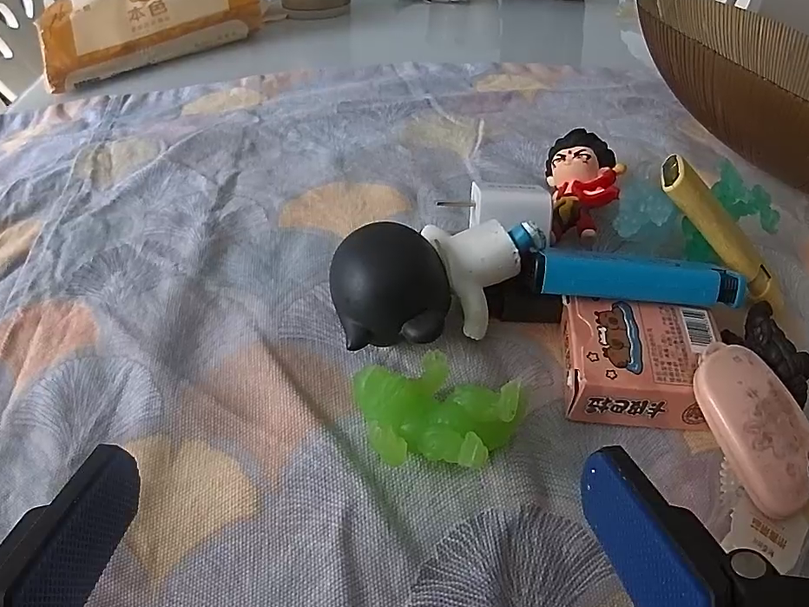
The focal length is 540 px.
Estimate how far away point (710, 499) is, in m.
0.126
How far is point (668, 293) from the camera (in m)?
0.155
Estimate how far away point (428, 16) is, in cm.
46.4
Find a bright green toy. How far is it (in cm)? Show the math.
Pixel: (459, 431)
Edge pixels: (358, 406), (522, 411)
Size in pixels = √((522 − 358)² + (411 − 406)²) = 164 px
True size ≈ 4.5 cm
Distance from the camera = focal length × true size ÷ size in pixels = 540 × 4.5 ÷ 164 = 14.8 cm
